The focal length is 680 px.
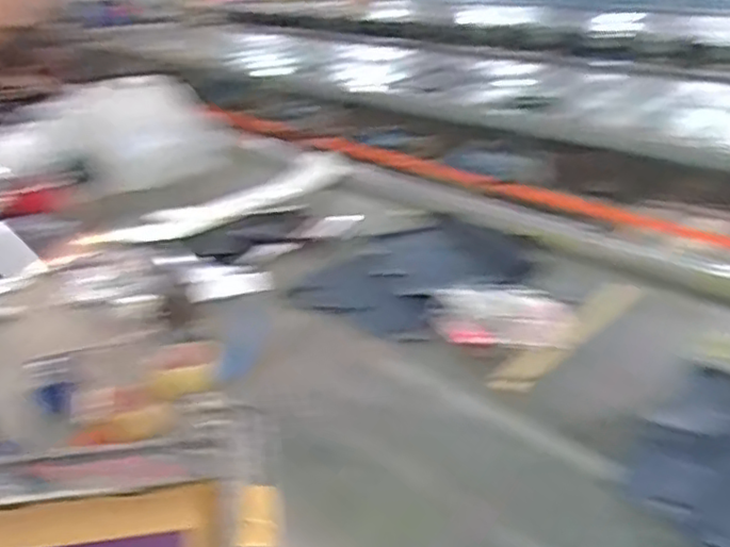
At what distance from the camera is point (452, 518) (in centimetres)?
97.8

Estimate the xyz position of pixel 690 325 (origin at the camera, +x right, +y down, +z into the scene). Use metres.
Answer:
(0.608, 0.097, 1.260)

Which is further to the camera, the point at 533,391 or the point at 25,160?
the point at 25,160

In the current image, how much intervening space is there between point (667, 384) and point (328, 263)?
2.635 ft

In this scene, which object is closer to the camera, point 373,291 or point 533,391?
point 533,391

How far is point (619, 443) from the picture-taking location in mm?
1062

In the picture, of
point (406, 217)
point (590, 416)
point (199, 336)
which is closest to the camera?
point (590, 416)

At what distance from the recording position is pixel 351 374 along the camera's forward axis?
1.228 metres

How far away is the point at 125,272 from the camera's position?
1551mm

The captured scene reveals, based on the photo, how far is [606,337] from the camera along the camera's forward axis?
1.250 meters

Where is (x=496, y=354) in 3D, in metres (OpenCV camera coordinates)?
(0.242, 0.151, 1.256)

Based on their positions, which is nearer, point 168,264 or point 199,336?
point 199,336

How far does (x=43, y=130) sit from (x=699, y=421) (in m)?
2.289

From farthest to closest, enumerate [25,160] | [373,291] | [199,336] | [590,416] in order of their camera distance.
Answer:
[25,160] → [373,291] → [199,336] → [590,416]

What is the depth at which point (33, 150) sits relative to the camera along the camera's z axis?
98.27 inches

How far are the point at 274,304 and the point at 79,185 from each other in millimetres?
902

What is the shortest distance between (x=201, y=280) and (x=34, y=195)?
0.641 m

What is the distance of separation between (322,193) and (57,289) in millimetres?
719

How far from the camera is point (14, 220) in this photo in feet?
6.266

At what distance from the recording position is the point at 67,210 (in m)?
1.941

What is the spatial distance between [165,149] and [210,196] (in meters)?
0.177

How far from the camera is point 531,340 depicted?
1.269m

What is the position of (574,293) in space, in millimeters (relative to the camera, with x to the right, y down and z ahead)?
(515, 48, 1662)
